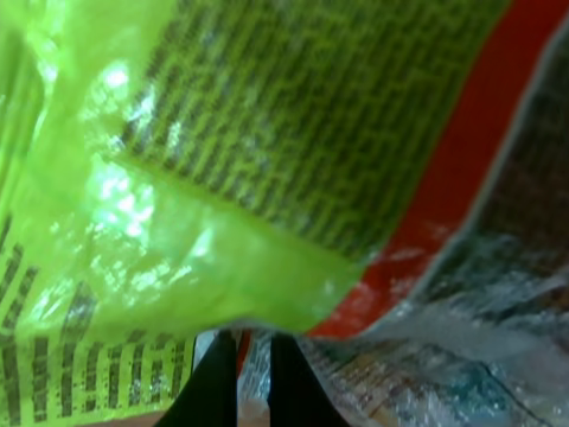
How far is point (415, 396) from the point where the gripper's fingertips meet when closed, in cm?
4.9

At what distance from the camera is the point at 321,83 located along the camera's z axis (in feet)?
0.221

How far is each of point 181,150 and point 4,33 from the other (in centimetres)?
4.4

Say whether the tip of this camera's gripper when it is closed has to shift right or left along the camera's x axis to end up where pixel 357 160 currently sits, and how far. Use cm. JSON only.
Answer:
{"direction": "right", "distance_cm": 2.1}

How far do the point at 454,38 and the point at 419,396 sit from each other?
0.090 meters

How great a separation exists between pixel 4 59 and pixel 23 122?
0.013 m

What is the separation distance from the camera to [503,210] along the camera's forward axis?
78mm

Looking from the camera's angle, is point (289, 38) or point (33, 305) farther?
point (33, 305)

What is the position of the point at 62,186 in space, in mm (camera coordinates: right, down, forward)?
(-47, -6, 78)

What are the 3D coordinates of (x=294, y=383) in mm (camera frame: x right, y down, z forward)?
(2, 30, 67)

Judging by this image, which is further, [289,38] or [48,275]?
[48,275]

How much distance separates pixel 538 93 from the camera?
7.2 centimetres

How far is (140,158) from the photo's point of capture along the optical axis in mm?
71

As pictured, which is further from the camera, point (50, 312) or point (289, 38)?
point (50, 312)

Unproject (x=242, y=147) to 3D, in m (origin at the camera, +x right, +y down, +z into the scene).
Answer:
(-0.008, -0.012, 0.070)

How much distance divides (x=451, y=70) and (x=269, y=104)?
0.032 m

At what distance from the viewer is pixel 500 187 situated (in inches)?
3.00

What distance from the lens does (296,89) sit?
6.7 cm

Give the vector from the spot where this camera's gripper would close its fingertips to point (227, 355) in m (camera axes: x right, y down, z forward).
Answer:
(-0.004, -0.005, -0.017)

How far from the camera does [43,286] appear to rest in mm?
86

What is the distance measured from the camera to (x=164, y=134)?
0.227 feet

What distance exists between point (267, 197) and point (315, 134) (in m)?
0.015

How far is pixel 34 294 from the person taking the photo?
0.087m
